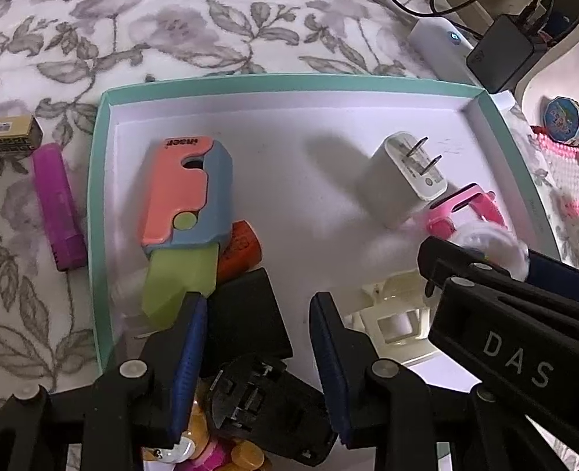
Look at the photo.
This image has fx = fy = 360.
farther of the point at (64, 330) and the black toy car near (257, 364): point at (64, 330)
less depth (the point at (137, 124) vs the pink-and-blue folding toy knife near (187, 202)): pink-and-blue folding toy knife near (187, 202)
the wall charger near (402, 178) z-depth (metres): 0.183
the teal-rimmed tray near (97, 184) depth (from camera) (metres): 0.161
